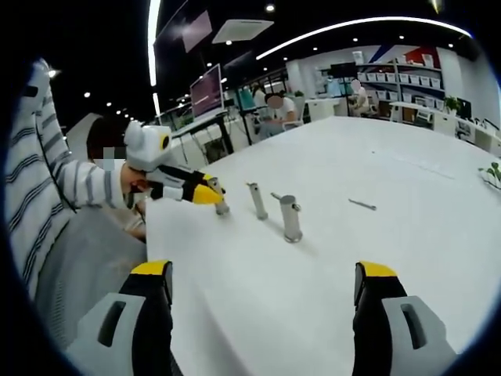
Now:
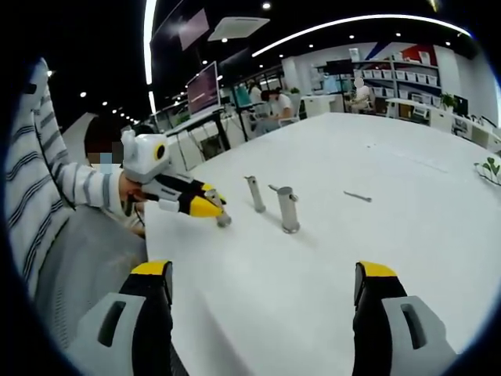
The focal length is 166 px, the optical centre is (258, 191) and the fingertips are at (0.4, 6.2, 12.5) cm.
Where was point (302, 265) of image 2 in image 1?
[304, 275]
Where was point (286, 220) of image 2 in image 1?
[289, 229]
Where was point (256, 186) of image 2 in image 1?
[258, 193]
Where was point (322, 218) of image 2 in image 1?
[326, 226]
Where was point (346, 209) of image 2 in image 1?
[349, 216]
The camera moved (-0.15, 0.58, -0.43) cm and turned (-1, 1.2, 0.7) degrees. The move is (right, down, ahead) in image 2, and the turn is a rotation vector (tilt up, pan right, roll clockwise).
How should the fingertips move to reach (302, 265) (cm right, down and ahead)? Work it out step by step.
In image 1: (304, 275)
Lens distortion: too large to triangulate
Depth by eye ≈ 17.5 cm
Right of the camera ≈ 5.1 cm
Down from the camera ≈ 8.7 cm
Offset = (right, down, depth) - fingertips = (5.1, 8.7, 17.5) - (0.4, 6.2, 12.5) = (4.7, 2.5, 5.0) cm
Between the fingers? no
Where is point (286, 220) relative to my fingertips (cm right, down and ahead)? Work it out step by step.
In image 1: (289, 229)
Lens distortion: small
Corrected for the turn = (289, 229) rotated by (1, -1.2, -0.7) degrees = (286, 225)
Shift in y = 225 - 220 = 5 px, too small to triangulate
Depth by eye ≈ 21.6 cm
Right of the camera ≈ 3.8 cm
Down from the camera ≈ 3.9 cm
Offset = (right, down, depth) - fingertips = (3.8, 3.9, 21.6) - (0.4, 6.2, 12.5) = (3.4, -2.3, 9.1) cm
Between the fingers? no
